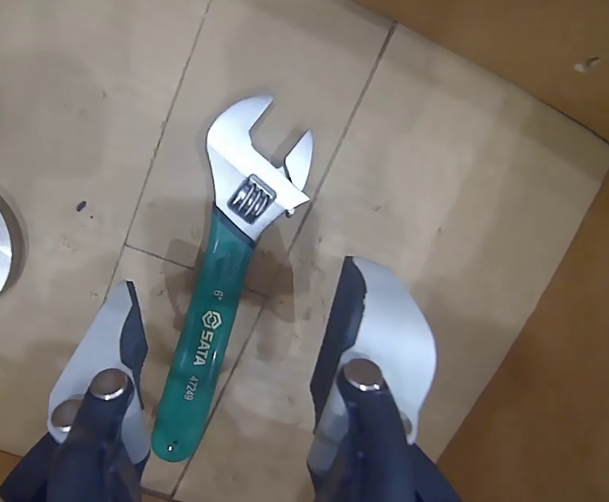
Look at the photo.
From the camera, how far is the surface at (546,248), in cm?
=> Its depth is about 17.6cm.
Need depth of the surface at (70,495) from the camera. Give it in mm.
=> 55mm or so.
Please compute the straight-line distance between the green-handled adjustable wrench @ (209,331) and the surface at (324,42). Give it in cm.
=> ~11.4cm
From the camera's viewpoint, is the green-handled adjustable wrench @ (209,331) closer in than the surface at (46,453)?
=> no
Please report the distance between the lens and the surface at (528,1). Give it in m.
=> It's 0.109m away.
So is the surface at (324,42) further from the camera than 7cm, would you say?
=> yes
